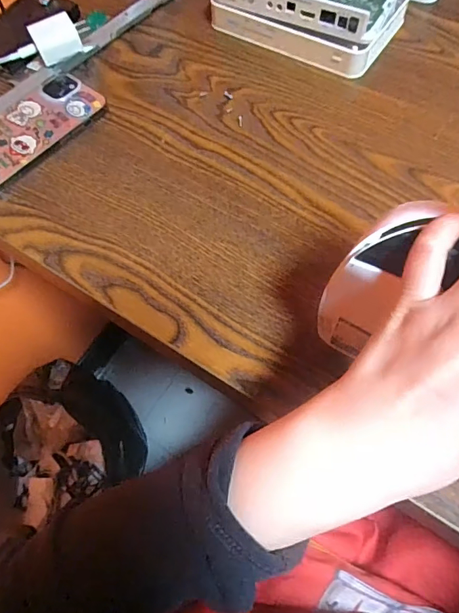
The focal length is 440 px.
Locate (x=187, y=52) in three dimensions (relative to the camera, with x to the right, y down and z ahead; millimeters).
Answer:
(-43, -260, 449)

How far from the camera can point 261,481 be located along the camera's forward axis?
188mm

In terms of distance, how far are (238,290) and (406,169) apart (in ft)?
0.607

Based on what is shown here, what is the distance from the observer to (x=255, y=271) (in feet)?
1.114

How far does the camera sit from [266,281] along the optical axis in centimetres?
33.5

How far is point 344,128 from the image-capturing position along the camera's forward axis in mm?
401

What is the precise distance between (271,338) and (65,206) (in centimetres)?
20.5

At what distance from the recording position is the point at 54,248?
13.69 inches

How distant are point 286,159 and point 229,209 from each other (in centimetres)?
7.2

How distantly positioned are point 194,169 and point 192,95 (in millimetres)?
93

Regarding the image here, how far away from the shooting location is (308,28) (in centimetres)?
42.6

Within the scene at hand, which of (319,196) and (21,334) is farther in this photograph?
(21,334)

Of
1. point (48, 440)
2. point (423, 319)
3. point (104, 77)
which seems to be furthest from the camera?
point (48, 440)

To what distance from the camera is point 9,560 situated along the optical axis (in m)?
0.232

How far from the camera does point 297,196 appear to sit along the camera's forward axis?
370 mm

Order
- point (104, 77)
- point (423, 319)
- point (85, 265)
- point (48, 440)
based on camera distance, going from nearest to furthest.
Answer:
1. point (423, 319)
2. point (85, 265)
3. point (104, 77)
4. point (48, 440)

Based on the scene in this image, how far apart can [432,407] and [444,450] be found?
0.77 inches

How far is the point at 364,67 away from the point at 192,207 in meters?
0.227

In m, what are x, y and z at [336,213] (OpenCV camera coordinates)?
(0.088, -0.076, 0.360)

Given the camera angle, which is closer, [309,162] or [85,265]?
[85,265]

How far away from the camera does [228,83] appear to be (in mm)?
428

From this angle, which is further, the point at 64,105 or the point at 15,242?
the point at 64,105

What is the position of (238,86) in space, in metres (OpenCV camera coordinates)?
(0.009, -0.212, 0.423)
